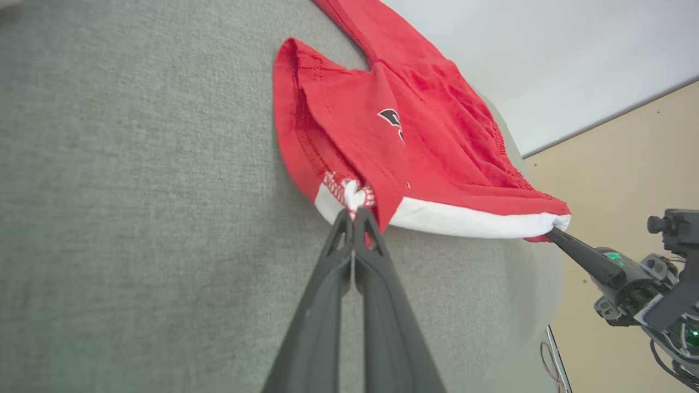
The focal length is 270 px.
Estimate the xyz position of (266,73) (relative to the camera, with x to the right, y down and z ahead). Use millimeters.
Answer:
(-46, -66, 153)

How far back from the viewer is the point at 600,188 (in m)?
1.053

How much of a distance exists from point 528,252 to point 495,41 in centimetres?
55.8

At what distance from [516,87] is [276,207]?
0.982 metres

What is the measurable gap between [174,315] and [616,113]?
1.597m

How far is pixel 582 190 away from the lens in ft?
3.606

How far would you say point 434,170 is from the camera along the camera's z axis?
9.23 inches

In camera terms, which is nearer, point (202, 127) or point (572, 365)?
point (202, 127)

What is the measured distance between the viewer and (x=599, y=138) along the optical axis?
109.0cm

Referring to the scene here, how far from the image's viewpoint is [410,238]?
0.191 meters

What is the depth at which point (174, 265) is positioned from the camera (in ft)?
0.320

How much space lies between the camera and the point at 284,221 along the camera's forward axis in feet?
0.428

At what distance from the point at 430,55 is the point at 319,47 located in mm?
175

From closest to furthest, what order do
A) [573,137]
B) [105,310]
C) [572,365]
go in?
[105,310]
[572,365]
[573,137]

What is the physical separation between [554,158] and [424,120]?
4.350ft

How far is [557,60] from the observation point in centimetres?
75.7

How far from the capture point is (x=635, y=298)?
224 mm

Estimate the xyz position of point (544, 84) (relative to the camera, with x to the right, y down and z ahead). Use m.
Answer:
(0.641, -0.336, 0.854)

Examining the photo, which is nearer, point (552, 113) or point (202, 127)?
point (202, 127)

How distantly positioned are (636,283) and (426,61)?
284 mm

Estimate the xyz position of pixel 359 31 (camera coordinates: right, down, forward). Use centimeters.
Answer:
(1.0, -13.6, 23.2)

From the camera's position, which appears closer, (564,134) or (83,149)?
(83,149)

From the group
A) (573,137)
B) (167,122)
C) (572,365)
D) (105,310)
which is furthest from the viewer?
(573,137)
